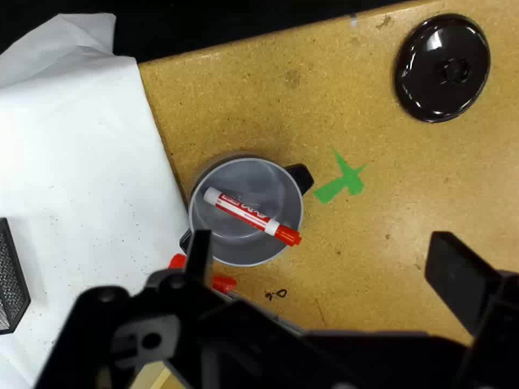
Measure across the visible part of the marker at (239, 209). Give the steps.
Real size ≈ 12.1 cm
Edge pixels: (205, 192), (300, 242)
Size in the image = √((300 - 205)² + (242 - 192)²) = 107 px
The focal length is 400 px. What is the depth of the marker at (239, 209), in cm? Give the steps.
Depth = focal length × real size / size in the image = 400 × 12.1 / 107 = 45.2 cm
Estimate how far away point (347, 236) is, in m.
0.529
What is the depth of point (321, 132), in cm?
47.4
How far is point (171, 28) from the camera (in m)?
1.063
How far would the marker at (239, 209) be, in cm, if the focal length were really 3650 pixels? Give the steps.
Depth = focal length × real size / size in the image = 3650 × 12.1 / 107 = 412.8 cm
